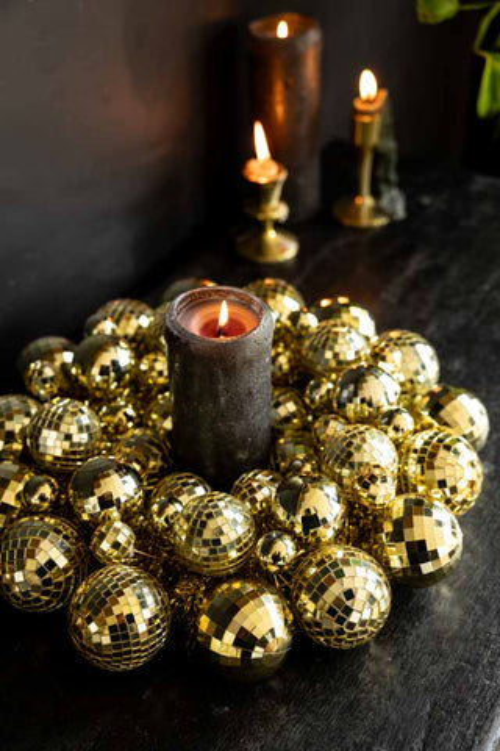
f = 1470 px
Is the black pillar candle at (289, 100)'s width bigger than 0.1 m? Write 1 for yes and 0 for no.
0
With the gripper opened to 0.03 m, will the gold disco ball ornament at (119, 618) fit between the fingers? Write 1 for yes and 0 for no.
0
